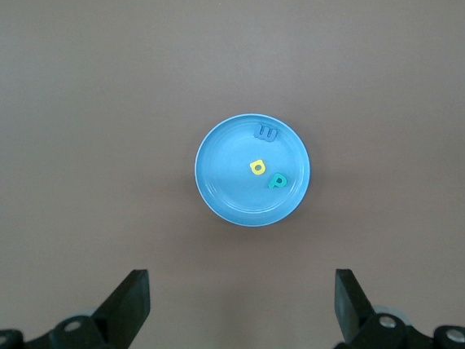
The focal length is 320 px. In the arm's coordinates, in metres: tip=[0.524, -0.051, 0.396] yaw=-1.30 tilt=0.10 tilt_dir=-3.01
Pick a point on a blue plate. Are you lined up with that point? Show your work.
Blue plate: pixel (252, 161)
Where the gripper would land: (260, 148)
Offset right in the image ≈ -0.014 m
Offset up in the image ≈ -0.021 m
Image right, in the arm's axes = (cos(yaw), sin(yaw)) = (cos(-1.30), sin(-1.30)) = (0.267, -0.964)
Image up, in the arm's axes = (-sin(yaw), cos(yaw)) = (0.964, 0.267)
Move = offset right · image right + offset up · image up = -0.014 · (0.267, -0.964) + (-0.021) · (0.964, 0.267) = (-0.024, 0.008) m
Goal = tip + move = (0.524, -0.051) + (-0.024, 0.008) = (0.500, -0.043) m
Distance to move = √((-0.024)² + 0.008²) = 0.025 m
Lined up (within 0.02 m)? 0.025 ≥ 0.02, so no
